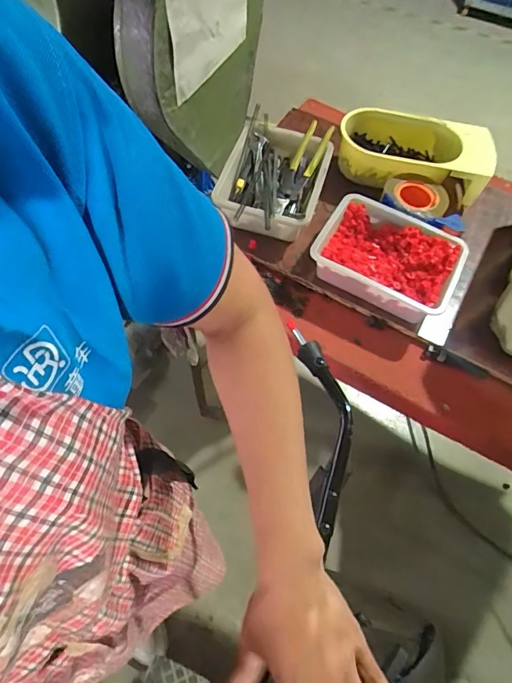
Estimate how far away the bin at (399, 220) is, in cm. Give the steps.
Opposite edges: (322, 227), (455, 289)
Physical size ≈ 25.9 cm
Size in the image = √((455 − 322)² + (289 − 227)²) = 147 px
Focal length ≈ 430 px
Distance = focal length × physical size ÷ size in the image = 430 × 25.9 ÷ 147 = 75.8 cm
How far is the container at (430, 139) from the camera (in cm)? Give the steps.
Opposite edges: (339, 145), (494, 172)
Physical size ≈ 31.0 cm
Size in the image = √((494 − 339)² + (172 − 145)²) = 157 px
Distance = focal length × physical size ÷ size in the image = 430 × 31.0 ÷ 157 = 84.9 cm
